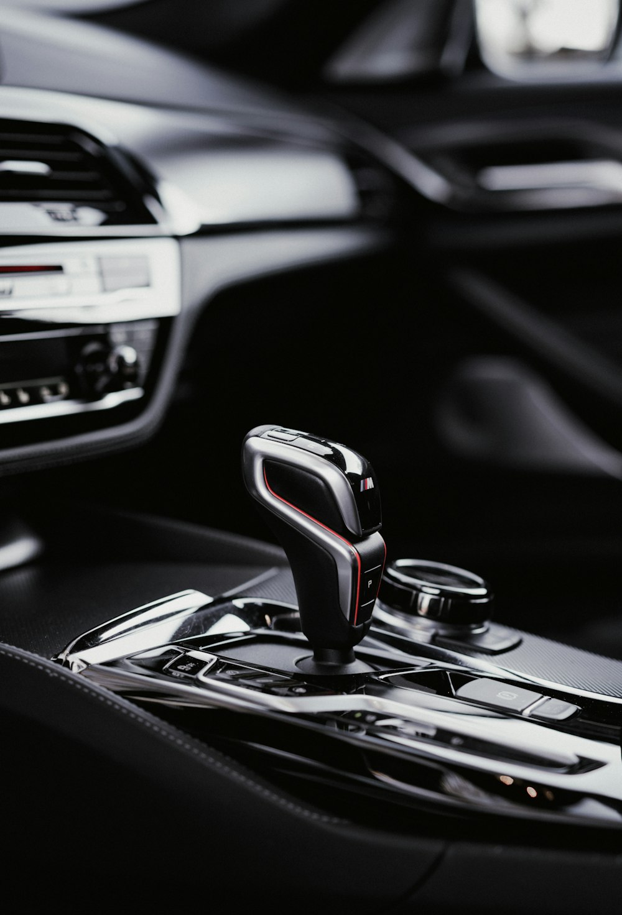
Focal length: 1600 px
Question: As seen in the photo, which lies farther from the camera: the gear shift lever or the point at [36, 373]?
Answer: the point at [36, 373]

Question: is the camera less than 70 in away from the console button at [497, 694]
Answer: yes

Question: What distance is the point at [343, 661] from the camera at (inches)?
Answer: 32 in

